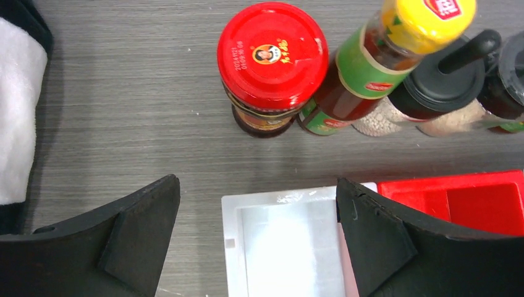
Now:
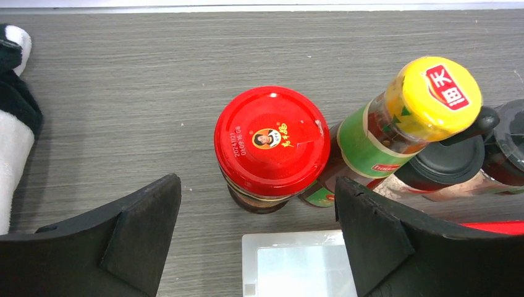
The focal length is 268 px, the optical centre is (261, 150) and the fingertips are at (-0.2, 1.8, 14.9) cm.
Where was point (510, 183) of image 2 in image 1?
[505, 115]
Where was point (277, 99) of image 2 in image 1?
[280, 15]
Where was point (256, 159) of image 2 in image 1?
[256, 74]
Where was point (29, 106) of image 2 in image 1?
[38, 23]
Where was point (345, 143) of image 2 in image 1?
[342, 61]
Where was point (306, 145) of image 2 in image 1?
[304, 62]
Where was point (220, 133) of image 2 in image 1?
[223, 48]
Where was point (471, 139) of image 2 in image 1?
[471, 67]
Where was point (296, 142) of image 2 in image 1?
[295, 58]
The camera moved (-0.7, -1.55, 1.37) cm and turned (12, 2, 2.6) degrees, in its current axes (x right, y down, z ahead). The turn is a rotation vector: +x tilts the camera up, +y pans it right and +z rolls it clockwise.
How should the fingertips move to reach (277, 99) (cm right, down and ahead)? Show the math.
In image 1: (280, 15)
Lens distortion: small
With the camera's turn undone = (280, 15) rotated by (-12, -2, -2.6) degrees = (265, 79)
Shift in y = 79 - 99 = -20 px
Pixels from centre = 79 - 150 = -71 px
Depth = (focal length * move down - pixels from centre * move ahead) / shift = (268 * (-1.55) - (-71) * 1.37) / (-20) = (-415.4 - (-97.27)) / (-20) = -318.13 / (-20) = 15.9 cm
Right of the camera = (x - centre x) * depth / focal length = (277 - 261) * 15.9 / 268 = 0.9 cm
Down from the camera = (y - centre y) * depth / focal length = (99 - 150) * 15.9 / 268 = -3.0 cm
From the fingertips = (right, down, depth) - fingertips = (0.9, -3.0, 15.9) - (-0.2, 1.8, 14.9) = (1.1, -4.8, 1.0) cm
Between the fingers? no
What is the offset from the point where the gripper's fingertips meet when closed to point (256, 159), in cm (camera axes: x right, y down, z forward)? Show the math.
In image 1: (256, 74)
Lens distortion: small
With the camera's turn undone = (256, 74) rotated by (-12, -2, -2.6) degrees = (245, 132)
Shift in y = 132 - 159 = -27 px
Pixels from centre = 132 - 150 = -18 px
Depth = (focal length * move down - pixels from centre * move ahead) / shift = (268 * (-1.55) - (-18) * 1.37) / (-27) = (-415.4 - (-24.66)) / (-27) = -390.74 / (-27) = 14.5 cm
Right of the camera = (x - centre x) * depth / focal length = (256 - 261) * 14.5 / 268 = -0.3 cm
Down from the camera = (y - centre y) * depth / focal length = (159 - 150) * 14.5 / 268 = 0.5 cm
From the fingertips = (right, down, depth) - fingertips = (-0.3, 0.5, 14.5) - (-0.2, 1.8, 14.9) = (-0.1, -1.3, -0.4) cm
Between the fingers? maybe
